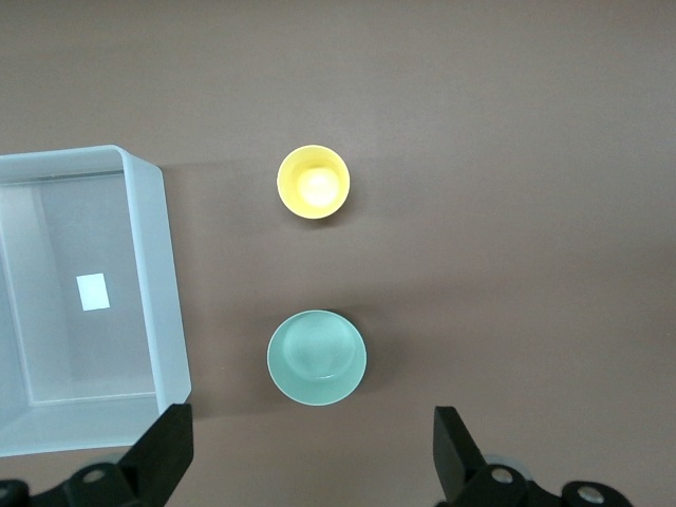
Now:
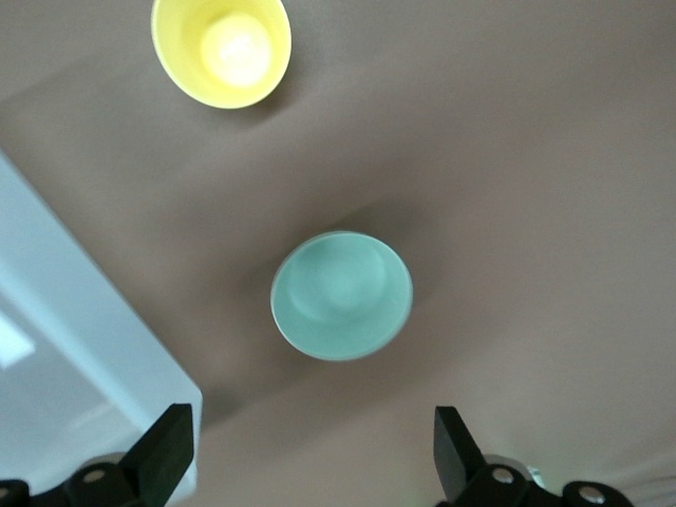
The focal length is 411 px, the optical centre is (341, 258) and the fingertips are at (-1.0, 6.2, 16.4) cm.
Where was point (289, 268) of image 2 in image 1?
[289, 325]
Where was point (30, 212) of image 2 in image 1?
[162, 224]
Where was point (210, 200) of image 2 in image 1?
[263, 261]
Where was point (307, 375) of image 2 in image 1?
[276, 407]
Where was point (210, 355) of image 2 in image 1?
[213, 365]
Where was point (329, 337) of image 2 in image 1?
[298, 385]
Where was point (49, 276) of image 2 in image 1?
[156, 263]
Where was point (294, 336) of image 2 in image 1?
[275, 375]
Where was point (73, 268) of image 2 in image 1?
[166, 266]
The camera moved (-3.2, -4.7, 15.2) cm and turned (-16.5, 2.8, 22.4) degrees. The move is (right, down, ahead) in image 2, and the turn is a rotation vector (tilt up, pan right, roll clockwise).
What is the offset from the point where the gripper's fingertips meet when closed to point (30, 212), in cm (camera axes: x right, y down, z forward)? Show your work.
Same point in image 1: (162, 224)
Lens distortion: small
With the camera's turn undone = (162, 224) rotated by (16.5, -2.8, -22.4) degrees = (107, 182)
Disparity in x = 107 - 30 = 77 px
Pixels from centre = 107 - 341 = -234 px
Depth = (focal length * move right - pixels from centre * move ahead) / disparity = (411 * (-3.2) - (-234) * 15.2) / 77 = (-1315.2 - (-3556.8)) / 77 = 2241.6 / 77 = 29.1 cm
Right of the camera ~ -22.3 cm
Down from the camera ~ -3.2 cm
From the fingertips = (right, down, depth) - fingertips = (-22.3, -3.2, 29.1) - (-1.0, 6.2, 16.4) = (-21.3, -9.4, 12.7) cm
If I closed now, would that point be between the fingertips? no
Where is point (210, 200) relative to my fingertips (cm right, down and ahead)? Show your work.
Same point in image 1: (263, 261)
Lens distortion: small
With the camera's turn undone = (263, 261) rotated by (16.5, -2.8, -22.4) degrees = (224, 178)
Disparity in y = 178 - 200 = -22 px
Pixels from centre = 178 - 258 = -80 px
Depth = (focal length * move down - pixels from centre * move ahead) / disparity = (411 * (-4.7) - (-80) * 15.2) / (-22) = (-1931.7 - (-1216)) / (-22) = -715.7 / (-22) = 32.5 cm
Right of the camera = (x - centre x) * depth / focal length = (210 - 341) * 32.5 / 411 = -10.4 cm
Down from the camera = (y - centre y) * depth / focal length = (200 - 258) * 32.5 / 411 = -4.6 cm
From the fingertips = (right, down, depth) - fingertips = (-10.4, -4.6, 32.5) - (-1.0, 6.2, 16.4) = (-9.4, -10.8, 16.1) cm
If I closed now, would that point be between the fingertips? no
